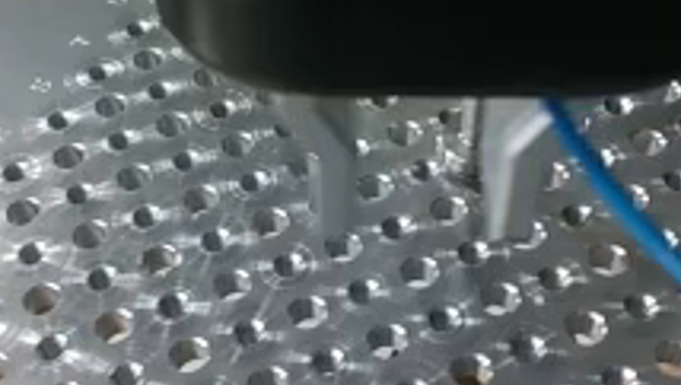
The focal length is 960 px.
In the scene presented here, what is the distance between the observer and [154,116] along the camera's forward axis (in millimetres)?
267

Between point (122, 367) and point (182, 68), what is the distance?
9.6cm

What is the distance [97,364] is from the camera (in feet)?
0.722

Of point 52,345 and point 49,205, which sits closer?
point 52,345

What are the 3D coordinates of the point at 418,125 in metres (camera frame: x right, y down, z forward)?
(0.021, -0.018, 0.259)

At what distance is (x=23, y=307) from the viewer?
0.757 feet

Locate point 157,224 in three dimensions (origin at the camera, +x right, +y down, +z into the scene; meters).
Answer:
(-0.046, 0.008, 0.244)

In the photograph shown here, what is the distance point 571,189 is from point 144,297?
10.8 centimetres

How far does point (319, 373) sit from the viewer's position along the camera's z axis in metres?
0.216

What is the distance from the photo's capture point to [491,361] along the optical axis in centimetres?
21.4

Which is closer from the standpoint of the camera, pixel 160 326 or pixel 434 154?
pixel 160 326

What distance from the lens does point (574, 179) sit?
0.244 metres

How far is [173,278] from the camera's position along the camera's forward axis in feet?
0.766

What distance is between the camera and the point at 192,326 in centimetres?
22.5

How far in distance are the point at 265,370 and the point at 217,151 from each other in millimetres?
67

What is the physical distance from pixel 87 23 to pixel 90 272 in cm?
9.1

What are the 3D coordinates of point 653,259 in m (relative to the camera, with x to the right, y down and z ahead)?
(0.073, 0.016, 0.226)

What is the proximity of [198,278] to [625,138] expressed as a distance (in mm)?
116

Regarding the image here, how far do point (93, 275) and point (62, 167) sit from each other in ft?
0.121

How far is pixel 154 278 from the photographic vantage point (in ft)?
0.767

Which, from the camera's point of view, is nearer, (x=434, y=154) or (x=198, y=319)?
(x=198, y=319)
